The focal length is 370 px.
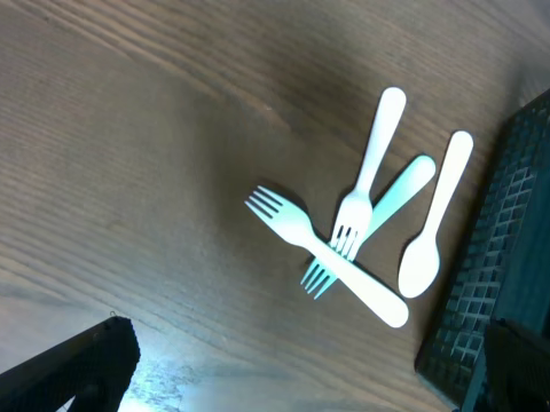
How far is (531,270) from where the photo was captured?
31.5 centimetres

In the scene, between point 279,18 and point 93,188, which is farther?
point 279,18

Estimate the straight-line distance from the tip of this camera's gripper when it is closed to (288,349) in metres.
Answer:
0.202

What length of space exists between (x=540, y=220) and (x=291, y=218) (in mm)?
237

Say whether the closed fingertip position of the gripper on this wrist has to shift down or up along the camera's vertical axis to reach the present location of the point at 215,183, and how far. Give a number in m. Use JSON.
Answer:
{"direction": "up", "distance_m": 0.051}

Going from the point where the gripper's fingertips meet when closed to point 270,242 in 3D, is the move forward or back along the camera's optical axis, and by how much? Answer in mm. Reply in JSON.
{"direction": "forward", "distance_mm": 197}

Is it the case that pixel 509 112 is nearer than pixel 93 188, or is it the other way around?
pixel 93 188

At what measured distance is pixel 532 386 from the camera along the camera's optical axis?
73mm

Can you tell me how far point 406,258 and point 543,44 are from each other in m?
0.278

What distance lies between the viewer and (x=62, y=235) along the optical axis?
0.271 m

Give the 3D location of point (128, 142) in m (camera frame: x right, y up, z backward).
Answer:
(-0.108, 0.047, -0.287)

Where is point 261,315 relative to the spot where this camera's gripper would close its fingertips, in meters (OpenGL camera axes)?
(-0.017, -0.049, -0.188)

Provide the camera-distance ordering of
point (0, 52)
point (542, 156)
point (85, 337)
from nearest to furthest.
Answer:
point (85, 337), point (542, 156), point (0, 52)

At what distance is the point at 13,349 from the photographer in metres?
0.257

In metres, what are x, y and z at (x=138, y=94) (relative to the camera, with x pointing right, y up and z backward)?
(-0.104, 0.085, -0.293)

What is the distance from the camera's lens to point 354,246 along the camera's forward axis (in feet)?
0.962

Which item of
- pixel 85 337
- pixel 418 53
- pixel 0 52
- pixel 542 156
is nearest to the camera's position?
pixel 85 337

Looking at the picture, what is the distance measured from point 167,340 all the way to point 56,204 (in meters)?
0.124

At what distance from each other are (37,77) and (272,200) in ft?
0.634

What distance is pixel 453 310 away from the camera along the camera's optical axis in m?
0.285

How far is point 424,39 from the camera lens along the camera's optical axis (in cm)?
33.9

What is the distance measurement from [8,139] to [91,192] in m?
0.067

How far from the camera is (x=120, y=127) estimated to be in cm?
28.8

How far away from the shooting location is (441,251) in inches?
12.30

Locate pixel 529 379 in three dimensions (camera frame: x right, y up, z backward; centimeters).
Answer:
(5.3, -3.6, -7.3)

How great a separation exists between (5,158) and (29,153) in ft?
0.049
